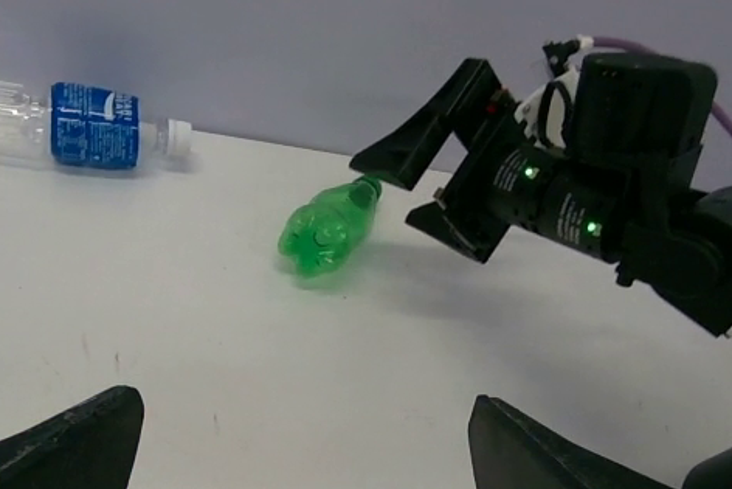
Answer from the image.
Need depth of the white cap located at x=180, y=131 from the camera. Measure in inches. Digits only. 21.1
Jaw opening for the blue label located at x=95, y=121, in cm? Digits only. 6.7
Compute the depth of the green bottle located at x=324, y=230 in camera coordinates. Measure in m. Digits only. 0.511
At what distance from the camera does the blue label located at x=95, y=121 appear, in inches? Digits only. 19.5
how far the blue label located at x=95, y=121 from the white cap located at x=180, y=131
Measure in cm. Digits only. 7.3
